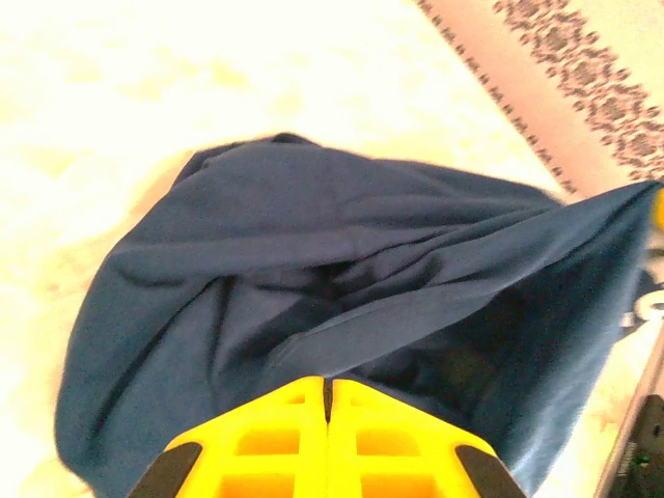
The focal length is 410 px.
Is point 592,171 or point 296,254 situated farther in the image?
point 592,171

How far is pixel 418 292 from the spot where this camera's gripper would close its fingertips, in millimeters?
132

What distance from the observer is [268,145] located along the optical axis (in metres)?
0.274

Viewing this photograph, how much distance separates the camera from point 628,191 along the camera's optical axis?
7.68 inches

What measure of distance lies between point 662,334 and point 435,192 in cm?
43.1

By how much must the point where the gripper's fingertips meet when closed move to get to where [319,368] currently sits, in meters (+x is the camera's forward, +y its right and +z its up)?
(0.112, -0.004, -0.024)

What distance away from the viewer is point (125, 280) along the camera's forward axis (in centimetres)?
21.4

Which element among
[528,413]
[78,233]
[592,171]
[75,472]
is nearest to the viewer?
[75,472]

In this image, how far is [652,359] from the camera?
18.35 inches

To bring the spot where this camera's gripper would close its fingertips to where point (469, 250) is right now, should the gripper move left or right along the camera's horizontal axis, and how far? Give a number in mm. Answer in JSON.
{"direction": "right", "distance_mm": 76}

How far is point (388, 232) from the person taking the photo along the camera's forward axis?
25.2 cm

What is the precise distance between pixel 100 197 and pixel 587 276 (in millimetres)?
295

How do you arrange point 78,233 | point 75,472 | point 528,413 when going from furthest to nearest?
1. point 78,233
2. point 528,413
3. point 75,472

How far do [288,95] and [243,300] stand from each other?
0.225 m

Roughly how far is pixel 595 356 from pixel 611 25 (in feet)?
1.599

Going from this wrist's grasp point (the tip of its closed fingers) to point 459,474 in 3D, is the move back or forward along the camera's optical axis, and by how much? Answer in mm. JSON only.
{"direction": "back", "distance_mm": 37}

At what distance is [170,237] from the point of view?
0.238 metres

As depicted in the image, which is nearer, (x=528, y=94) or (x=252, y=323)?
(x=252, y=323)

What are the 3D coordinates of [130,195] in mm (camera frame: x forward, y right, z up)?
(277, -133, 39)

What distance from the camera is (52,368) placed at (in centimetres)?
22.0

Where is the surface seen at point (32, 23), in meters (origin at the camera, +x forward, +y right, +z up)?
(0.296, -0.214, 0.168)

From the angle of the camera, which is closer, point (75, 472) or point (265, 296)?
point (75, 472)

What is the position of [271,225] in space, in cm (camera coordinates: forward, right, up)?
(25.4, -3.3, 1.7)

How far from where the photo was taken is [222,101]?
13.52 inches

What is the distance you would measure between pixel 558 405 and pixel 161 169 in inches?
11.40

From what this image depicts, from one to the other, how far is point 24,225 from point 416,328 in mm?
236

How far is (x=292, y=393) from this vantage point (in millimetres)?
83
